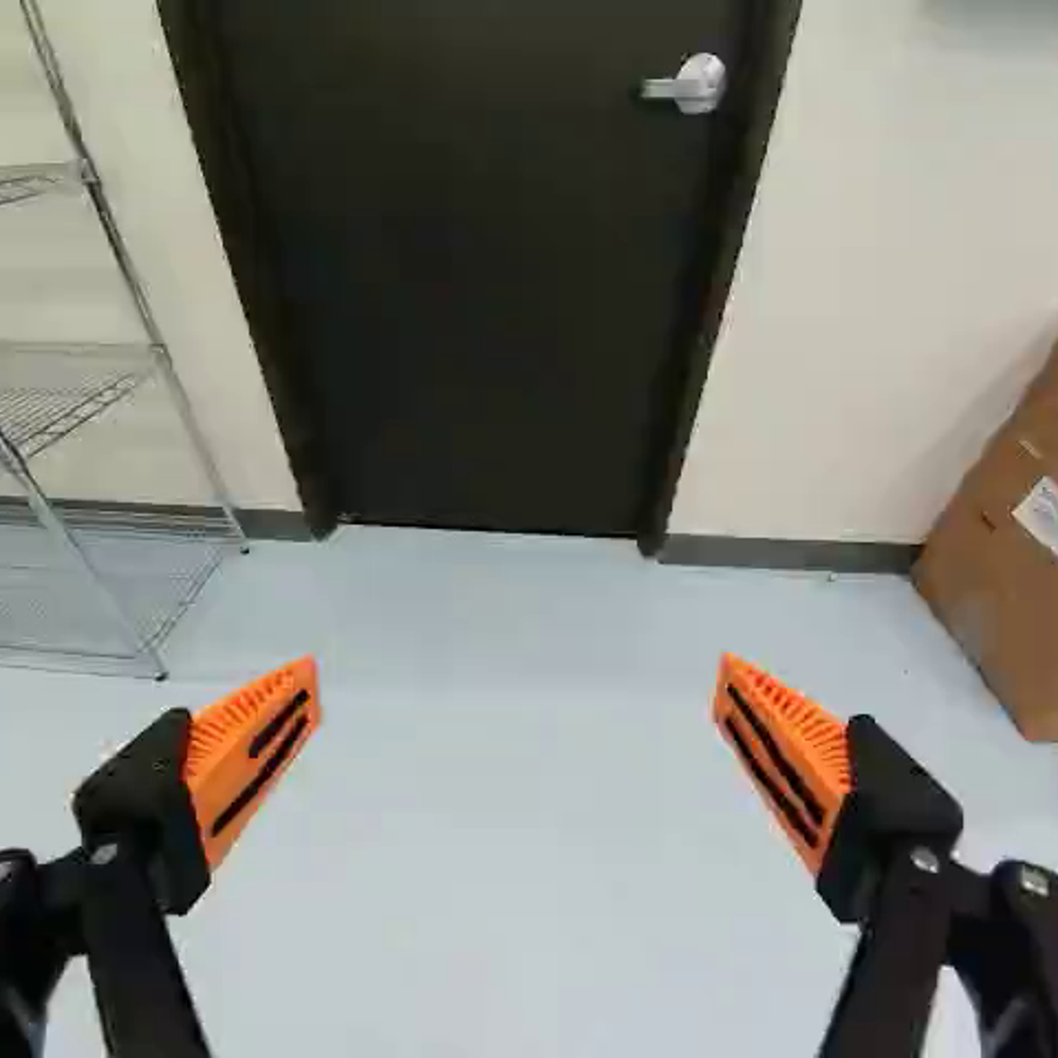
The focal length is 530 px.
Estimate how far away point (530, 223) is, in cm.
101.2
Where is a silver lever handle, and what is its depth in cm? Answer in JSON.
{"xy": [686, 84], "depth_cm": 84.1}
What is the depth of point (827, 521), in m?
1.280
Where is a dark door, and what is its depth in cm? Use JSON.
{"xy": [468, 265], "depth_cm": 106.8}
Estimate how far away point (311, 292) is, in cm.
112.3
